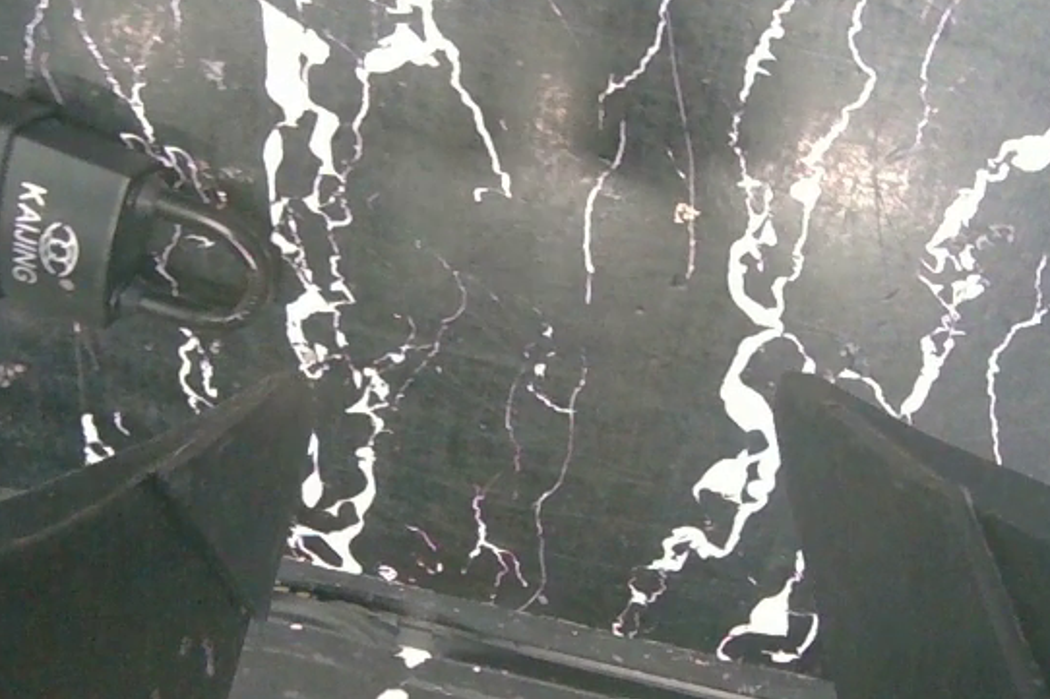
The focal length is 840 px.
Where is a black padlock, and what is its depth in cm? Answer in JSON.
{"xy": [59, 196], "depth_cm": 22.1}
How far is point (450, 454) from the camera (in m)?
0.28
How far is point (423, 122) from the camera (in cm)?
22.7
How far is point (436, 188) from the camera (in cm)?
23.5
